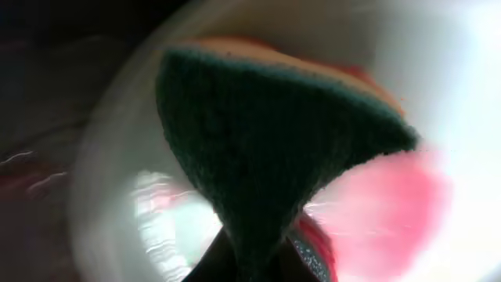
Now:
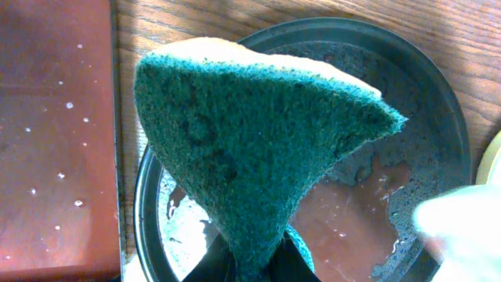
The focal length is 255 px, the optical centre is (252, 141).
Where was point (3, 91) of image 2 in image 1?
out of view
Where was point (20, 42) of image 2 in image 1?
out of view
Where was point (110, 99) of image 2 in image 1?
out of view
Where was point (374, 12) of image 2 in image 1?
out of view
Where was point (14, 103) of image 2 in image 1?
out of view
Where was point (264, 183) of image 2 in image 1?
moved
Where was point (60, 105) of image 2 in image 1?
out of view
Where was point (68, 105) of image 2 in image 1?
out of view
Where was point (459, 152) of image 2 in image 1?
out of view
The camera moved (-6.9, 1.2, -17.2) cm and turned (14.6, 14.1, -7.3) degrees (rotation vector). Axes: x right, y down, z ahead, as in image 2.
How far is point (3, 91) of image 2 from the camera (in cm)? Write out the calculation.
Match in image 1: out of view, so can't triangulate
Depth by eye ≈ 19.3 cm
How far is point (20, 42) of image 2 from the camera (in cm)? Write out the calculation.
Match in image 1: out of view, so can't triangulate
Depth by eye ≈ 19.1 cm
